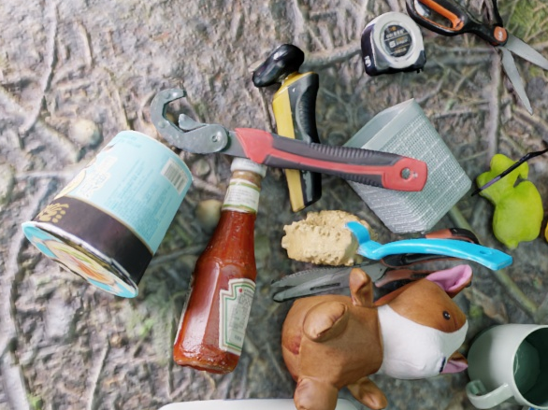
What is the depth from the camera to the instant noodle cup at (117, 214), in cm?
75.9
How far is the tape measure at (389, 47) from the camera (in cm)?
93.0
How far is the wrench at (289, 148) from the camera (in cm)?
81.5
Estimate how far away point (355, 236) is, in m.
0.767
